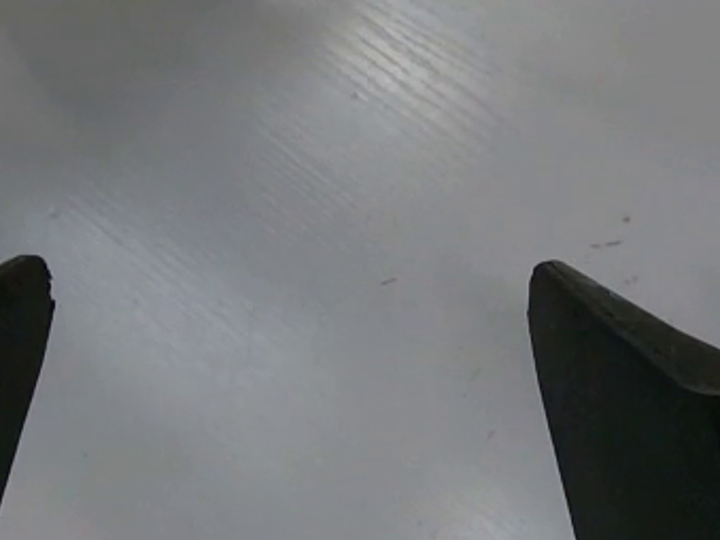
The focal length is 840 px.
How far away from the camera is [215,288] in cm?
34.4

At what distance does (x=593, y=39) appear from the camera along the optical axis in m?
0.29

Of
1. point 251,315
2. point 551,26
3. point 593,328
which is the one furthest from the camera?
point 251,315

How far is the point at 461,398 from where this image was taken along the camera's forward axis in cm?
32.1

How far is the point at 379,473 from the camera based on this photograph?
334 millimetres

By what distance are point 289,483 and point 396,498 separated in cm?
4.4

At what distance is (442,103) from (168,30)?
12.0 cm

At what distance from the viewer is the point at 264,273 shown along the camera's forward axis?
0.34m

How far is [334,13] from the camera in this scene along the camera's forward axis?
314 mm

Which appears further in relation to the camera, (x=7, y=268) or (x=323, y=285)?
(x=323, y=285)

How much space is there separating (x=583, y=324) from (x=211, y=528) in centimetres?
27.4

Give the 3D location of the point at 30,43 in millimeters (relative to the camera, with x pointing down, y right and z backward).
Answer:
(-100, -147, -355)

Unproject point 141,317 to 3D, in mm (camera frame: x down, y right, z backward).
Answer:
(20, -94, -356)

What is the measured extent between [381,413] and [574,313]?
0.21 meters

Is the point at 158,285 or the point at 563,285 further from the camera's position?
the point at 158,285

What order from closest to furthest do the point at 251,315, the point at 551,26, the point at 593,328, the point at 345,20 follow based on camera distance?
the point at 593,328 → the point at 551,26 → the point at 345,20 → the point at 251,315

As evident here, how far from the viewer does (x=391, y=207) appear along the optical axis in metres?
0.32

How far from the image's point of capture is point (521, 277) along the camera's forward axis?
1.012 ft

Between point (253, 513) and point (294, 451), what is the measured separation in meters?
0.03

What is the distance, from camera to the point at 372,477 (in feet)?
1.10

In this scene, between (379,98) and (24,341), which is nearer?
(24,341)

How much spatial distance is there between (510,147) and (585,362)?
0.19 metres

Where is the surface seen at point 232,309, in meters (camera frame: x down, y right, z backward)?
(0.016, -0.052, -0.344)
